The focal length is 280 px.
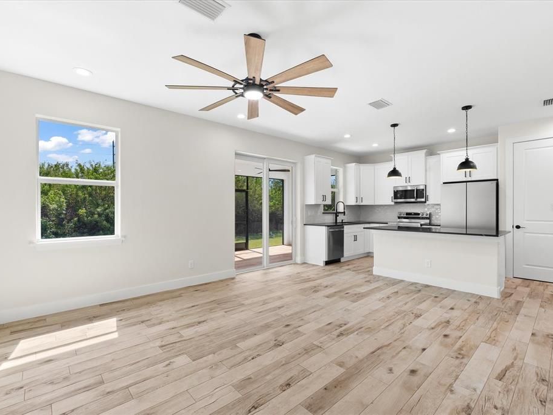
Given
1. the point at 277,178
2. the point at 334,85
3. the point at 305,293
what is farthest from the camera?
the point at 277,178

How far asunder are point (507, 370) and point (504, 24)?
2843 mm

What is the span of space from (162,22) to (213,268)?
3.73m

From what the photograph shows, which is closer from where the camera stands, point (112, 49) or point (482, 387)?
point (482, 387)

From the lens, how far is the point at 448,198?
5746 millimetres

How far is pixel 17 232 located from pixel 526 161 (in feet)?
25.4

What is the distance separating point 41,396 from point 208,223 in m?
3.18

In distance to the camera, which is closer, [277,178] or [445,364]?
[445,364]

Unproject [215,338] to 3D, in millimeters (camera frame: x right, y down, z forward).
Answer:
(-608, 1310, 2787)

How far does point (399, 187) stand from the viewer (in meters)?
7.12

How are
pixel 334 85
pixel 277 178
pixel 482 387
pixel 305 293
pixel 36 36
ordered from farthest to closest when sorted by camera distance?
pixel 277 178 > pixel 305 293 > pixel 334 85 > pixel 36 36 > pixel 482 387

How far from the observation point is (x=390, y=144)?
678 centimetres

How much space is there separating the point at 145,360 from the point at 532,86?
5.31 meters

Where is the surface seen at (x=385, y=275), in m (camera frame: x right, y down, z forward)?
(2.04, 1.27, 5.22)

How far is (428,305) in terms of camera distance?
12.2 feet

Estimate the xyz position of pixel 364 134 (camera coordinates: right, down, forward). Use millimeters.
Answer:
(1834, -1535, 5842)

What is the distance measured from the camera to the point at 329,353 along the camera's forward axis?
249cm

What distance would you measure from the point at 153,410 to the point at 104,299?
251 cm

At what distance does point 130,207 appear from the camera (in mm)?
4021

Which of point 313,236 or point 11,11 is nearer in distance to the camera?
point 11,11

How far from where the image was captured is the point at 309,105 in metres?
4.23

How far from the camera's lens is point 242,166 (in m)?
5.62

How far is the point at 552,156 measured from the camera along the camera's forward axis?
186 inches
